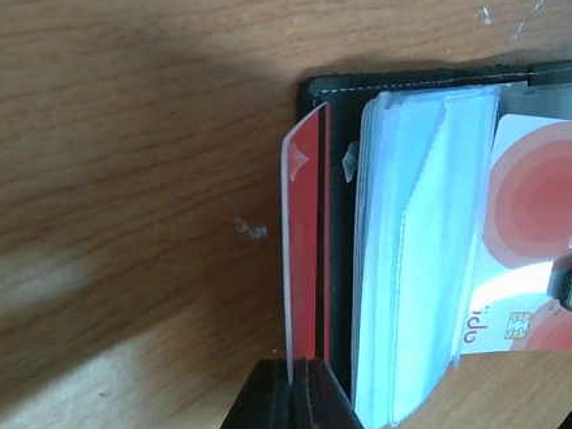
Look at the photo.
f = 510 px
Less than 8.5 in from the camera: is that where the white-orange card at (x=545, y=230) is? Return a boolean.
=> True
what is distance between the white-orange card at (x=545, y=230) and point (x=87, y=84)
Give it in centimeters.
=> About 15.0 cm.
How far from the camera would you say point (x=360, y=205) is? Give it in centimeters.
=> About 12.5 cm.
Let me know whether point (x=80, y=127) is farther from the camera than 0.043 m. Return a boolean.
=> True
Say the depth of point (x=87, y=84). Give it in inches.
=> About 3.4 in.
